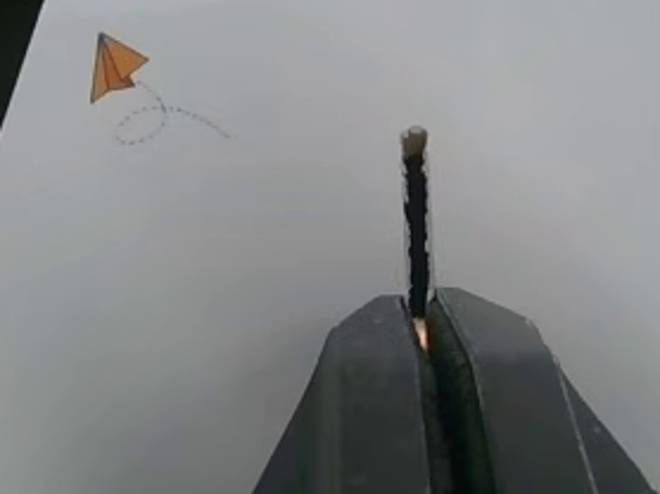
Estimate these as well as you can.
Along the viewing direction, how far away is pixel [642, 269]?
approximately 11.6 cm

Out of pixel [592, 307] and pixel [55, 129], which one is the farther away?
pixel [55, 129]

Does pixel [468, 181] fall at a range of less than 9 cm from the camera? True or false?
false

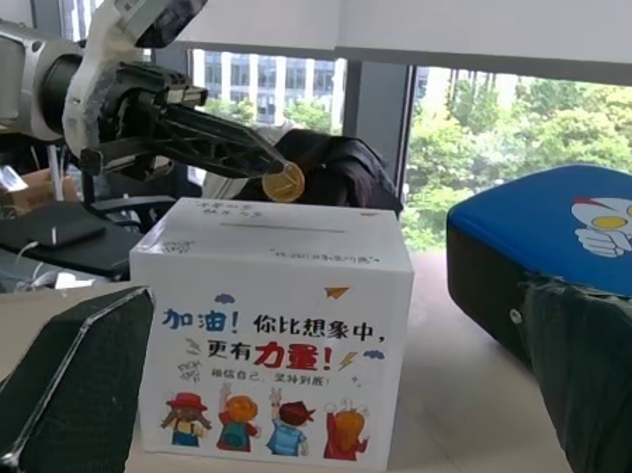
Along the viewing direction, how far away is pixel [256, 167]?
approximately 34.2 cm

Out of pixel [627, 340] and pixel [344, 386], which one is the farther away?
pixel [344, 386]

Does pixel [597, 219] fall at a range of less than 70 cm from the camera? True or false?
true

